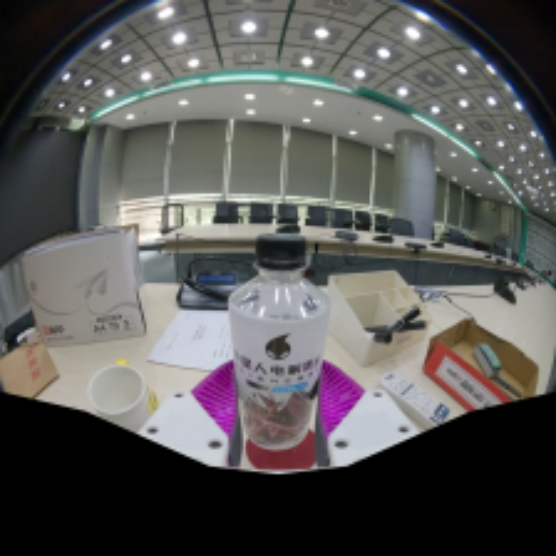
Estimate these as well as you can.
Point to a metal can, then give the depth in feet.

no metal can visible

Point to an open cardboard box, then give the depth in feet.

<378, 309>, 1.4 ft

